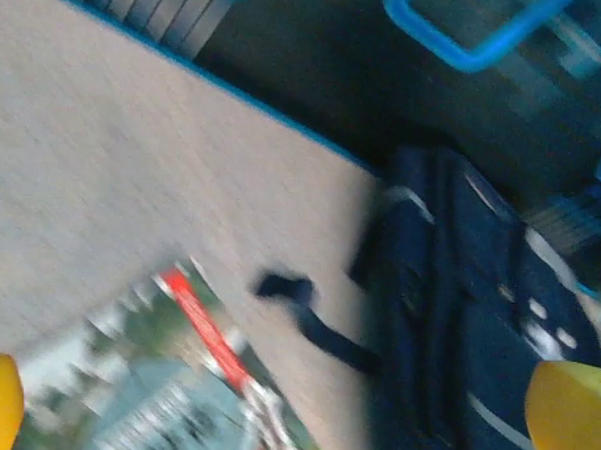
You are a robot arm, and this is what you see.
For the TCP to aim directly at the illustrated book at <161, 436>, the required in-plane correction is 0.064m to the left and 0.184m down.
For alignment with the bag at <476, 304>, the direction of travel is right.
In the gripper's forward direction, the gap from the tips to the bag at <476, 304> measures 0.289m.
